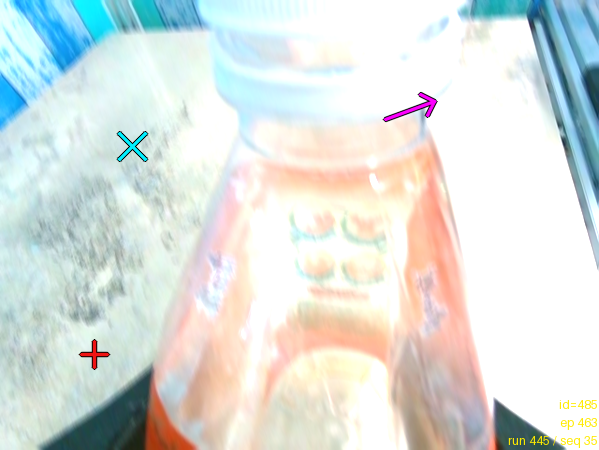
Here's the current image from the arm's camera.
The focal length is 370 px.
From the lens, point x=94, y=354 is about 28 centimetres away.
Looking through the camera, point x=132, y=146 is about 44 centimetres away.
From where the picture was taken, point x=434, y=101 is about 42 centimetres away.
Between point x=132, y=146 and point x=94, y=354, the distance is 26 centimetres.
